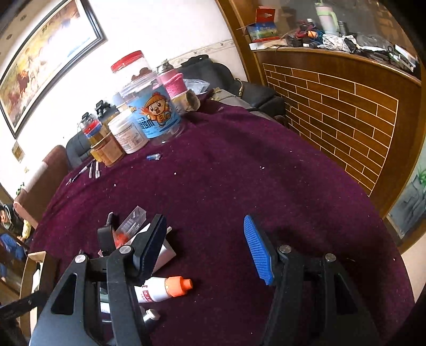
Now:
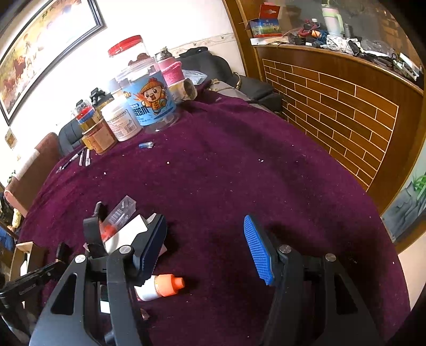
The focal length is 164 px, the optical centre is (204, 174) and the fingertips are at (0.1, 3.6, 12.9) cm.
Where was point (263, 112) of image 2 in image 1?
[263, 120]
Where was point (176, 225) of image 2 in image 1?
[183, 231]
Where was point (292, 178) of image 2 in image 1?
[292, 183]
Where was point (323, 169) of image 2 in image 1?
[322, 173]
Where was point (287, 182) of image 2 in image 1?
[287, 187]
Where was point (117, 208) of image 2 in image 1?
[129, 217]
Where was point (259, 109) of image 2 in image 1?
[259, 117]
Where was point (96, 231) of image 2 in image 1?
[109, 240]
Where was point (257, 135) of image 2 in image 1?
[257, 142]
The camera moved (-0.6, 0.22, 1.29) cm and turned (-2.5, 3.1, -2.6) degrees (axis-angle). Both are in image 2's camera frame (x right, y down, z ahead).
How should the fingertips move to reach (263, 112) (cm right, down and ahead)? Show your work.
Match in image 1: (263, 120)
Lens distortion: too large to triangulate
Estimated depth: about 24.8 cm
Right of the camera: about 9.8 cm
Down from the camera: about -10.4 cm
From the fingertips = (right, down, depth) - fingertips = (9.8, -10.4, 24.8) - (0.1, 3.6, 12.9) = (9.7, -14.0, 11.9) cm
Between the fingers? no
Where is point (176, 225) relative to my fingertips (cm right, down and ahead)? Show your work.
Match in image 1: (183, 231)
Lens distortion: small
With the camera's turn undone = (183, 231) rotated by (2.5, -3.1, 2.6) degrees = (172, 222)
Disparity in x = 172 - 176 = -4 px, too small to triangulate
Estimated depth: about 17.3 cm
Right of the camera: about -3.1 cm
Down from the camera: about 5.6 cm
From the fingertips = (right, down, depth) - fingertips = (-3.1, 5.6, 17.3) - (0.1, 3.6, 12.9) = (-3.2, 2.0, 4.4) cm
Between the fingers? no
